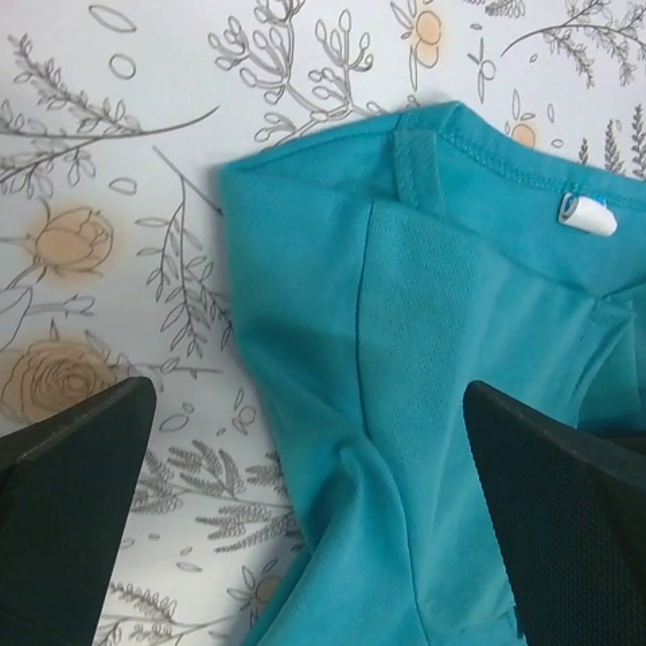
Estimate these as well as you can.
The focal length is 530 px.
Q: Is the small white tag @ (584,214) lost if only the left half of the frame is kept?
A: Yes
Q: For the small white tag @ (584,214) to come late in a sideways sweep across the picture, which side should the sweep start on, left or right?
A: Left
